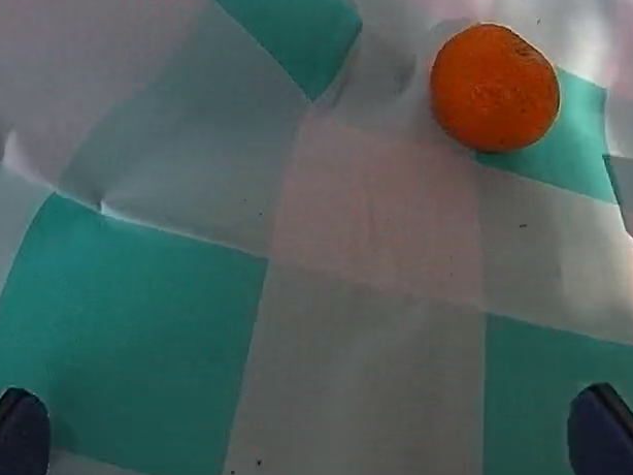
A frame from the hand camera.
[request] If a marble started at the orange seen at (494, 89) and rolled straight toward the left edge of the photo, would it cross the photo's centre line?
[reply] yes
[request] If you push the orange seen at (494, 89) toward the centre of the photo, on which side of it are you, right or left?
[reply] right
